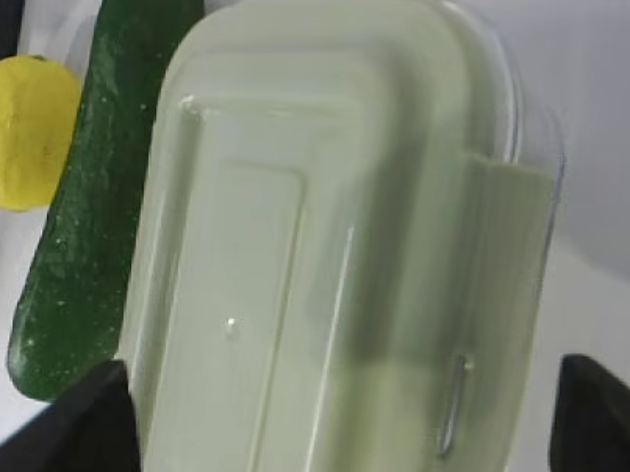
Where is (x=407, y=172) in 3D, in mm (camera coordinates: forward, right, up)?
(142, 17, 12)

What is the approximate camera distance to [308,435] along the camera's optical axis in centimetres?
14.8

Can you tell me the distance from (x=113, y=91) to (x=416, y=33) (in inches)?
6.27

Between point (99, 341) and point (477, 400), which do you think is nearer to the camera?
point (477, 400)

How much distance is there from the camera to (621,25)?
0.571ft

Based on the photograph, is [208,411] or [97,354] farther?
[97,354]

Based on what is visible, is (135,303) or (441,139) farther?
(135,303)

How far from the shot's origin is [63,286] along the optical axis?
27.8 cm

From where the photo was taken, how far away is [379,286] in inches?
5.66

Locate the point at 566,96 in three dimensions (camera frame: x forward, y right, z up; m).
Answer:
(0.183, 0.060, 0.034)

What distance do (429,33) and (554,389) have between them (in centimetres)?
8.8

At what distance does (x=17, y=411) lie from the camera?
1.263 ft

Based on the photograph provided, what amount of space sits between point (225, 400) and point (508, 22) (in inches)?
4.67

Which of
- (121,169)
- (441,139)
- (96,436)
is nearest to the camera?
(96,436)

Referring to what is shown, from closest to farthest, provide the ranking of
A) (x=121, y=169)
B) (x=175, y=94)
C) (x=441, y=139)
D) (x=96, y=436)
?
(x=96, y=436), (x=441, y=139), (x=175, y=94), (x=121, y=169)

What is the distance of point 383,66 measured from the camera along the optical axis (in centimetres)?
14.5

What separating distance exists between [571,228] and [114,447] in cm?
11.5

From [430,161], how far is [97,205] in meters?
0.164

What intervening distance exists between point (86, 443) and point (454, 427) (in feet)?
0.238

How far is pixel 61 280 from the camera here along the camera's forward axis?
0.279 metres

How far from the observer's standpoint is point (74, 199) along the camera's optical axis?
28.0 cm

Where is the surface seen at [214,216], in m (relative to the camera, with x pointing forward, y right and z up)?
(0.180, -0.023, 0.005)

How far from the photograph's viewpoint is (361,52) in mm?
149
